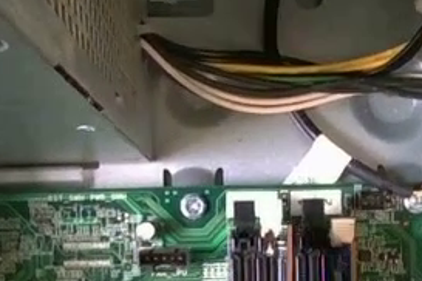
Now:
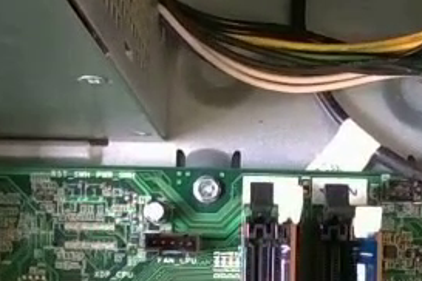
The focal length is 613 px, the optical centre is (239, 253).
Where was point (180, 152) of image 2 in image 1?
[166, 171]
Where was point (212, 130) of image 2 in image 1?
[195, 149]
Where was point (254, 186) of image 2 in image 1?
[237, 204]
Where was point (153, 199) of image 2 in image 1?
[144, 219]
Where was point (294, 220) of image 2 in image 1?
[275, 231]
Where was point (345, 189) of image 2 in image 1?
[321, 202]
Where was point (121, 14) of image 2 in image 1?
[111, 70]
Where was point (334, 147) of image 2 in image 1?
[309, 161]
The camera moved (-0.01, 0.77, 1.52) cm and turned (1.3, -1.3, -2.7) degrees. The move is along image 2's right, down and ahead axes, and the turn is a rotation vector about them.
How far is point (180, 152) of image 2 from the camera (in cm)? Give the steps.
In image 1: (166, 171)
Lens distortion: small
Without the rotation = (166, 171) rotated by (-1.3, 1.3, 2.7) degrees = (184, 182)
Shift in y = 182 − 152 = 30 px
Pixels from centre = 182 − 253 = -71 px
Depth = (focal length × move down − pixels from centre × move ahead) ÷ shift = (613 × 0.77 − (-71) × 1.52) ÷ 30 = (472.01 − (-107.92)) ÷ 30 = 579.93 ÷ 30 = 19.3 cm
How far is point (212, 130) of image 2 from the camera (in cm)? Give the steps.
In image 1: (195, 149)
Lens distortion: small
Without the rotation = (195, 149) rotated by (-1.3, 1.3, 2.7) degrees = (214, 162)
Shift in y = 162 − 130 = 32 px
Pixels from centre = 162 − 253 = -91 px
Depth = (focal length × move down − pixels from centre × move ahead) ÷ shift = (613 × 0.77 − (-91) × 1.52) ÷ 32 = (472.01 − (-138.32)) ÷ 32 = 610.33 ÷ 32 = 19.1 cm
